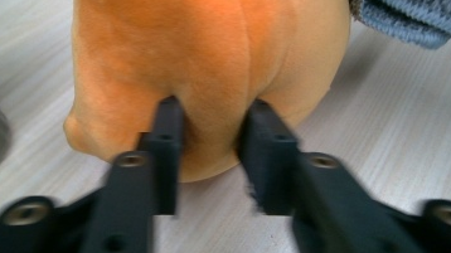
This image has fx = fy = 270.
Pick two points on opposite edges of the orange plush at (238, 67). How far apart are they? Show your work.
Physical size ≈ 11.3 cm
Edges: (74, 67), (335, 67)
Size in the image = 335 − 74 = 261 px
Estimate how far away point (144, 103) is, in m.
0.098
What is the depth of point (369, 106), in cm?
17.8
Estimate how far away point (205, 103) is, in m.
0.088
